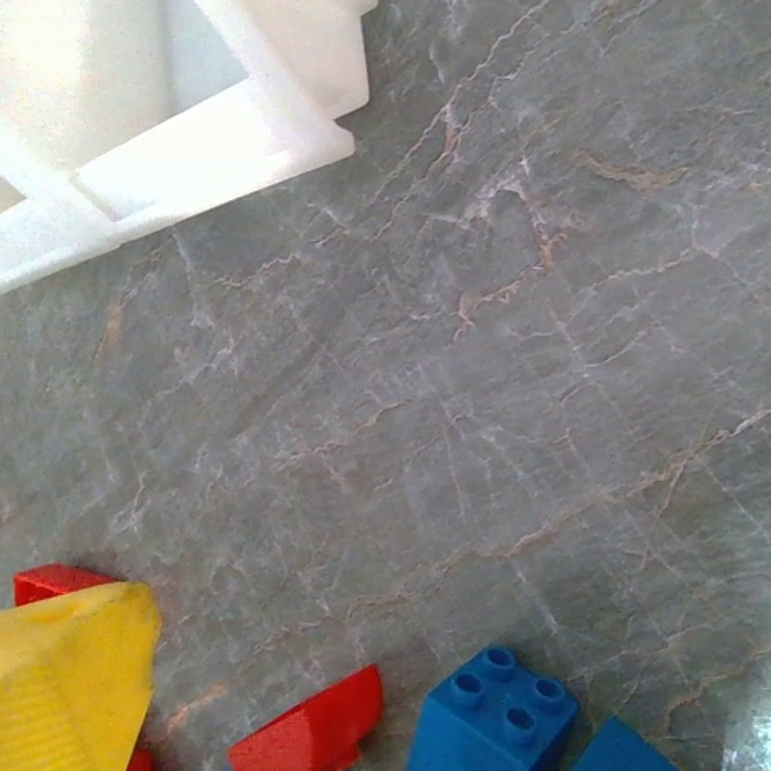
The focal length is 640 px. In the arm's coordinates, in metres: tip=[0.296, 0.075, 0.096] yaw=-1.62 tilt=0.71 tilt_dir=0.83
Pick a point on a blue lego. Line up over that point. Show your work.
Blue lego: at (494, 718)
Going straight down, the gripper lands at: (657, 505)
Error right in the picture: about -0.034 m
Error up in the picture: about -0.054 m
Picture right, in the arm's axes = (cos(yaw), sin(yaw)) = (cos(-1.62), sin(-1.62)) = (-0.049, -0.999)
Picture up, in the arm's axes = (-sin(yaw), cos(yaw)) = (0.999, -0.049)
Move = error right * picture right + error up * picture up = -0.034 * (-0.049, -0.999) + (-0.054) * (0.999, -0.049) = (-0.052, 0.037) m
Target = tip + move = (0.296, 0.075) + (-0.052, 0.037) = (0.244, 0.112) m
Distance to move = sqrt((-0.052)^2 + 0.037^2) = 0.064 m
Lined up before the move (within 0.02 m)? 0.064 >= 0.02, so no
